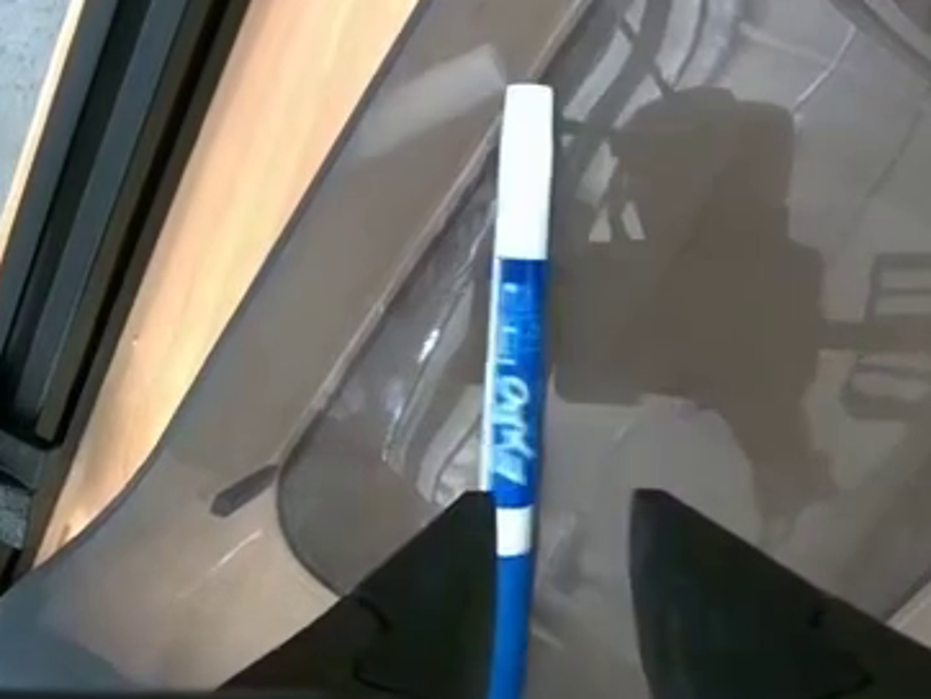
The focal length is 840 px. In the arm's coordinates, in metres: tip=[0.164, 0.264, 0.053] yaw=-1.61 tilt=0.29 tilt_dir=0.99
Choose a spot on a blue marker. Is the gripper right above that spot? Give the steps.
Blue marker: at (513, 397)
Where the gripper would land: (621, 413)
Offset right in the image ≈ -0.020 m
Offset up in the image ≈ 0.005 m
Image right, in the arm's axes = (cos(yaw), sin(yaw)) = (cos(-1.61), sin(-1.61)) = (-0.039, -0.999)
Image up, in the arm's axes = (-sin(yaw), cos(yaw)) = (0.999, -0.039)
Move = offset right × image right + offset up × image up = -0.020 × (-0.039, -0.999) + 0.005 × (0.999, -0.039) = (0.006, 0.020) m
Target = tip + move = (0.164, 0.264) + (0.006, 0.020) = (0.170, 0.284) m
Length of the move = √(0.006² + 0.020²) = 0.021 m
Lined up (within 0.02 m)? 0.021 ≥ 0.02, so no
